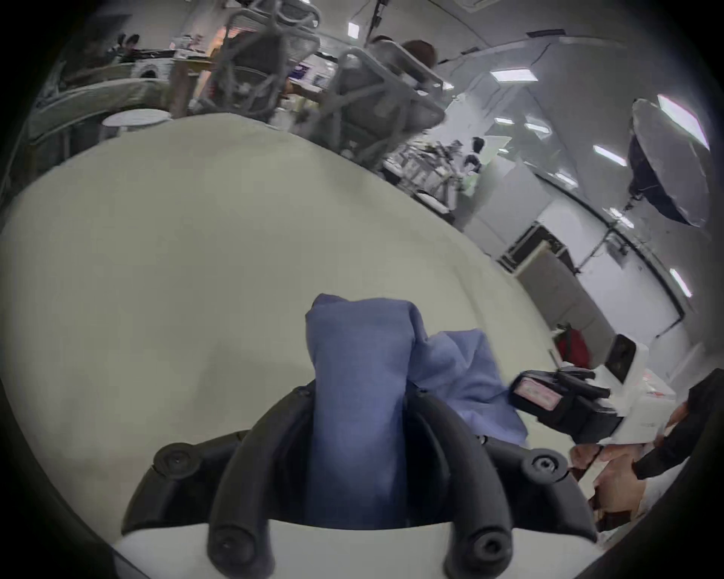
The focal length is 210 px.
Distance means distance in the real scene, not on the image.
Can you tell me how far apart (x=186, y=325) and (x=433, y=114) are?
1.04 m

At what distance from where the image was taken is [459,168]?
2.43 m

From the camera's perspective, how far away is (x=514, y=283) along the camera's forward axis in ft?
3.53

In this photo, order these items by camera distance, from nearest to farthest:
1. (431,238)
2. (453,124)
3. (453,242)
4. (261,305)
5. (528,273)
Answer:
(261,305) < (431,238) < (453,242) < (528,273) < (453,124)

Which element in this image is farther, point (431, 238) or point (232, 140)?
point (431, 238)

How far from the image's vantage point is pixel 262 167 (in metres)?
0.35

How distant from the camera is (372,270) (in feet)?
0.97

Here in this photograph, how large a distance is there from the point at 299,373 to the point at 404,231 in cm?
42.9

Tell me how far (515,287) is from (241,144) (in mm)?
1367

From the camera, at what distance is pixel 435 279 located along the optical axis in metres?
0.40

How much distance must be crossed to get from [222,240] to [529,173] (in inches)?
148.84

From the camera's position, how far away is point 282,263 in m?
0.21

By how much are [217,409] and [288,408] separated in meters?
0.07

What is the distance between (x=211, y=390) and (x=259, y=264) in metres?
0.13

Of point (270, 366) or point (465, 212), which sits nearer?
point (270, 366)

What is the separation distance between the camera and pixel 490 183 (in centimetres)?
274.0

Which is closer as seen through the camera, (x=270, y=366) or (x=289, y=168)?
(x=270, y=366)

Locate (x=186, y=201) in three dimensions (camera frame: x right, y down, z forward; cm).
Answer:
(-21.4, -10.7, 18.7)

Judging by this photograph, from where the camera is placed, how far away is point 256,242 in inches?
8.30

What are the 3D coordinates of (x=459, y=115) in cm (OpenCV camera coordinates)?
(247.9, -449.1, 391.6)

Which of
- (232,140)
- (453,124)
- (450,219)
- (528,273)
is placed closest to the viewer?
(232,140)

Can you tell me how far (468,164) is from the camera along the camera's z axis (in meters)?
2.34

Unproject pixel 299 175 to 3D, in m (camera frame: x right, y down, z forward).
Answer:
(-0.135, -0.248, 0.406)
